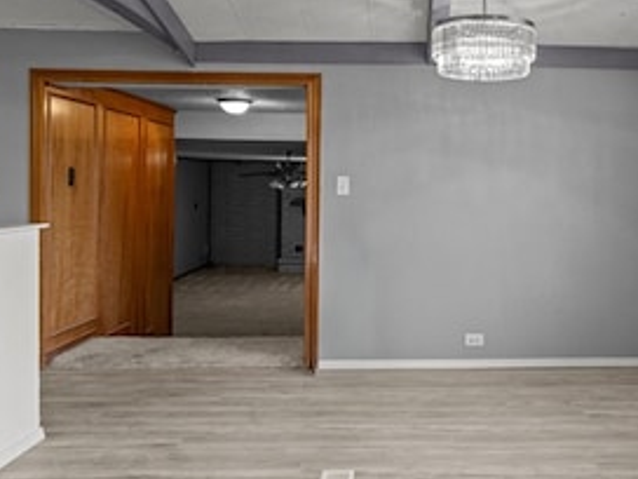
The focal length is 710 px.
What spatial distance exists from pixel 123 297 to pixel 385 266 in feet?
9.94

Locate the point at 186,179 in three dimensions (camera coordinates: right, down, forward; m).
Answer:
(-2.21, -1.08, 12.93)

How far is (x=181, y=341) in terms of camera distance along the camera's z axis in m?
6.16

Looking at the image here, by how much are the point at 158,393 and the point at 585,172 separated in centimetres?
325

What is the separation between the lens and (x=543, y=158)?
16.2 feet

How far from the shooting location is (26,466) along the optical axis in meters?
3.71

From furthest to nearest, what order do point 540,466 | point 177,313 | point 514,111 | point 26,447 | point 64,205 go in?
point 177,313, point 64,205, point 514,111, point 26,447, point 540,466

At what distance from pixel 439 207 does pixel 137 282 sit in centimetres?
355

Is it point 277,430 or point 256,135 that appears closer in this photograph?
point 277,430

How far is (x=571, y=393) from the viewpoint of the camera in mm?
4382

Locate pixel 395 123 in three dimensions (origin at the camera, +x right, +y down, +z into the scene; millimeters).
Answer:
(566, -845, 5059)

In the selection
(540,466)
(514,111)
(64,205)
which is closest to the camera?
(540,466)

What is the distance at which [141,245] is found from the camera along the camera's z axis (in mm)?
7540

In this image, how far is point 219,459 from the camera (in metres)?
3.63

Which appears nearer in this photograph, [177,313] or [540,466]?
[540,466]

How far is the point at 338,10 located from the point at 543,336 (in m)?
2.72

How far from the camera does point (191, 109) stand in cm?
885

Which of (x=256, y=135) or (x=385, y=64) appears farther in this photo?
(x=256, y=135)

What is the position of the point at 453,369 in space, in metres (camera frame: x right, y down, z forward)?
(0.99, 0.93, 5.07)

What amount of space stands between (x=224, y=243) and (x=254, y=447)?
35.4 ft

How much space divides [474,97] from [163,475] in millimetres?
3128

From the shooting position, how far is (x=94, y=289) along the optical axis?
6648mm

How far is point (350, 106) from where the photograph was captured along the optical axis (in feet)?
16.7
